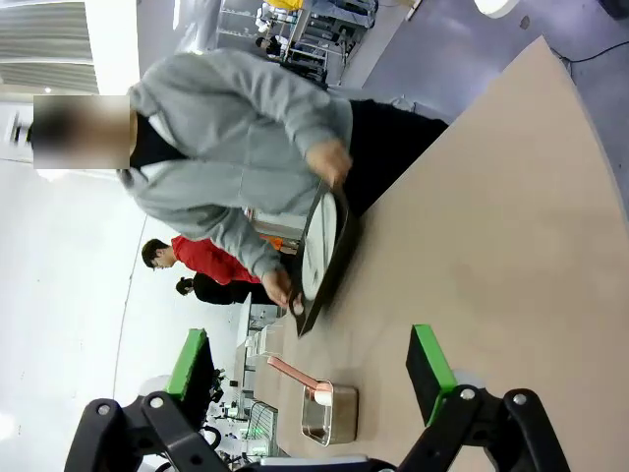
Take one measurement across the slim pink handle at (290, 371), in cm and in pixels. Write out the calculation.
Real size ≈ 10.9 cm
Opposite edges: (268, 358), (317, 386)
Apparent size = √((317 − 268)² + (386 − 358)²) = 56 px
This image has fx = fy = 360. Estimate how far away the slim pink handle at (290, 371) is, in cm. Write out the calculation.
Distance = focal length × real size ÷ apparent size = 360 × 10.9 ÷ 56 = 70.1 cm
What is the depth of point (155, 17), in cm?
281.4
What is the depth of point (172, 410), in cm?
8.5
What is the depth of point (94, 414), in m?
0.077
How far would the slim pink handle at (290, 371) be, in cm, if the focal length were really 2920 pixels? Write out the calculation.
Distance = focal length × real size ÷ apparent size = 2920 × 10.9 ÷ 56 = 568.4 cm
